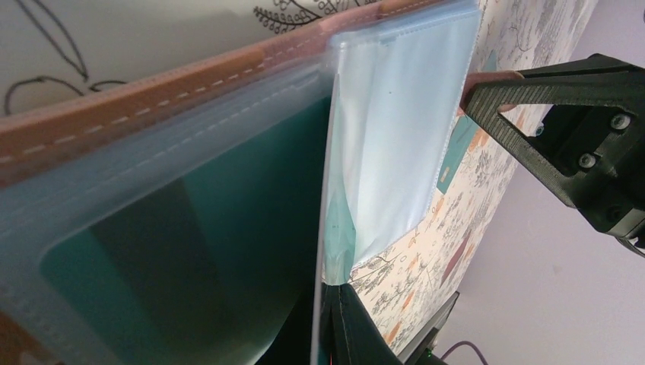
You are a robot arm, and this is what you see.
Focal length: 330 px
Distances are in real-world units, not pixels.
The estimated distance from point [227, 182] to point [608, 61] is 197 mm.
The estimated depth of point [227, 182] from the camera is 68 mm.
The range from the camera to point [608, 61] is 162 mm.
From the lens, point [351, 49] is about 78 mm away.
